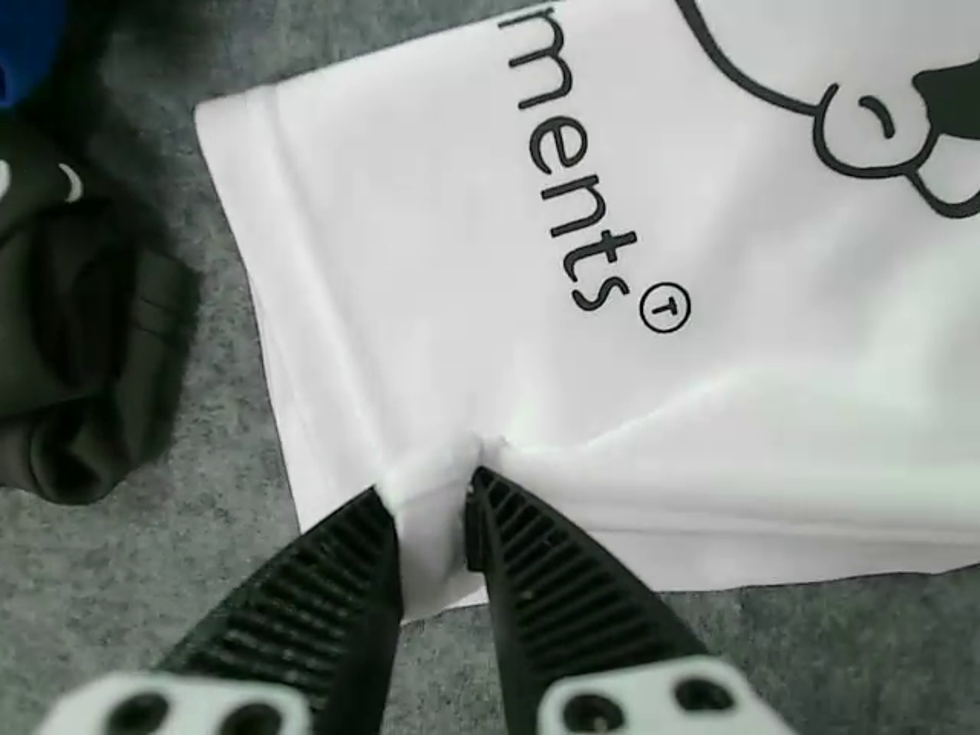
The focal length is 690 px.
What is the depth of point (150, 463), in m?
0.179
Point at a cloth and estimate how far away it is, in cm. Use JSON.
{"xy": [97, 310], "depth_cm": 15.9}
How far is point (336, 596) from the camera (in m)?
0.094
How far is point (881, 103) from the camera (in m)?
0.155
